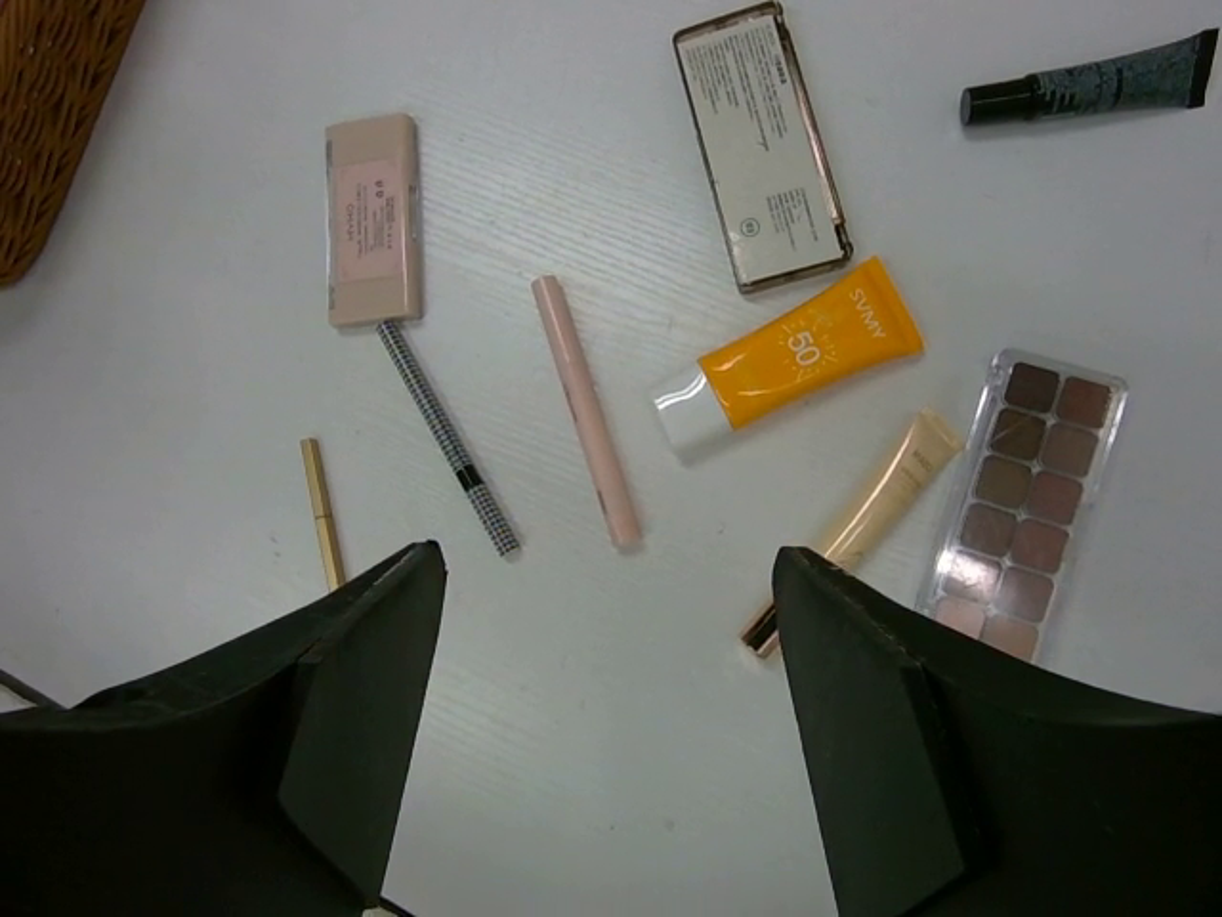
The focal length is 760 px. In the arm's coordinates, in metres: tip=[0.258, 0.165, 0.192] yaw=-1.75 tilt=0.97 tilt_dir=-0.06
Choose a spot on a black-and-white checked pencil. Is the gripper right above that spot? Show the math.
Black-and-white checked pencil: at (405, 362)
Going straight down, the gripper lands at: (682, 547)
Offset right in the image: about -0.130 m
Offset up in the image: about 0.087 m
Image right, in the arm's axes = (cos(yaw), sin(yaw)) = (cos(-1.75), sin(-1.75)) = (-0.178, -0.984)
Image up, in the arm's axes = (-sin(yaw), cos(yaw)) = (0.984, -0.178)
Move = offset right * image right + offset up * image up = -0.130 * (-0.178, -0.984) + 0.087 * (0.984, -0.178) = (0.109, 0.112) m
New position = tip + move = (0.258, 0.165) + (0.109, 0.112) = (0.367, 0.277) m
Distance to move = sqrt(0.109^2 + 0.112^2) = 0.156 m
Lined up (within 0.02 m)? 0.156 >= 0.02, so no
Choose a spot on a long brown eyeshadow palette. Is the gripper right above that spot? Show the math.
Long brown eyeshadow palette: at (1041, 440)
Going straight down, the gripper lands at: (682, 547)
Offset right in the image: about 0.149 m
Offset up in the image: about 0.044 m
Image right, in the arm's axes = (cos(yaw), sin(yaw)) = (cos(-1.75), sin(-1.75)) = (-0.178, -0.984)
Image up, in the arm's axes = (-sin(yaw), cos(yaw)) = (0.984, -0.178)
Move = offset right * image right + offset up * image up = 0.149 * (-0.178, -0.984) + 0.044 * (0.984, -0.178) = (0.017, -0.154) m
New position = tip + move = (0.258, 0.165) + (0.017, -0.154) = (0.275, 0.011) m
Distance to move = sqrt(0.017^2 + (-0.154)^2) = 0.155 m
Lined up (within 0.02 m)? 0.155 >= 0.02, so no
